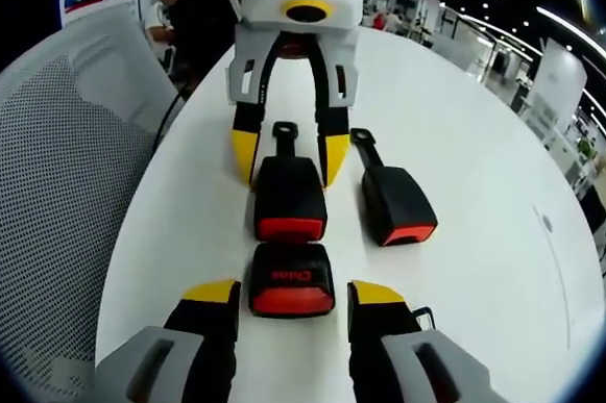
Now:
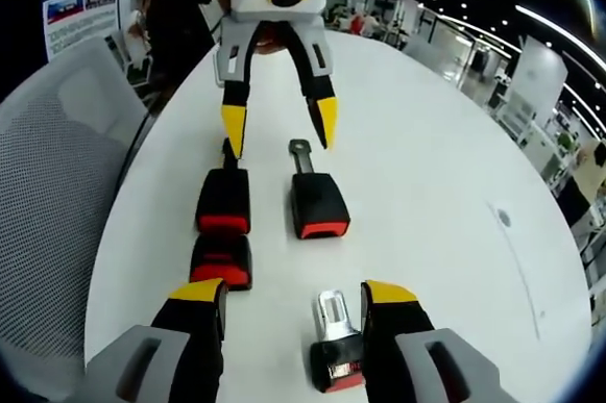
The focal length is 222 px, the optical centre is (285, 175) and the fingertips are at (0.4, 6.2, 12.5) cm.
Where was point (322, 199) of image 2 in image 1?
[404, 198]
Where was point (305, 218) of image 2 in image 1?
[391, 221]
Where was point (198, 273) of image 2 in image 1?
[269, 294]
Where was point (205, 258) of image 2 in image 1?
[275, 277]
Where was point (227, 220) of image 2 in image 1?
[296, 224]
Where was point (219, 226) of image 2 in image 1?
[285, 232]
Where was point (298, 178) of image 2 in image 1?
[372, 172]
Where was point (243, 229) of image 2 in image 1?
[315, 235]
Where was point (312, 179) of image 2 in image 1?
[388, 174]
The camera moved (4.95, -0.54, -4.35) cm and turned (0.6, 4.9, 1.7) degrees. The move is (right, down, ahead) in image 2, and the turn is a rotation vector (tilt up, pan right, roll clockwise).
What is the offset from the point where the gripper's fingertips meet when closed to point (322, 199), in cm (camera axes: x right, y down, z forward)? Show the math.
Same point in image 1: (404, 198)
Lens distortion: too large to triangulate
Depth: about 21.4 cm
Right of the camera = (x - centre x) * depth / focal length = (322 - 285) * 21.4 / 222 = 3.6 cm
Down from the camera = (y - centre y) * depth / focal length = (199 - 175) * 21.4 / 222 = 2.3 cm
From the fingertips = (right, down, depth) - fingertips = (3.6, 2.3, 21.4) - (0.4, 6.2, 12.5) = (3.2, -3.9, 8.9) cm
Between the fingers? no
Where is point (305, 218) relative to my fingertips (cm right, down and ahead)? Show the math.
Same point in image 1: (391, 221)
Lens distortion: too large to triangulate
Depth: about 19.9 cm
Right of the camera = (x - centre x) * depth / focal length = (305 - 285) * 19.9 / 222 = 1.8 cm
Down from the camera = (y - centre y) * depth / focal length = (218 - 175) * 19.9 / 222 = 3.9 cm
From the fingertips = (right, down, depth) - fingertips = (1.8, 3.9, 19.9) - (0.4, 6.2, 12.5) = (1.4, -2.3, 7.4) cm
Between the fingers? no
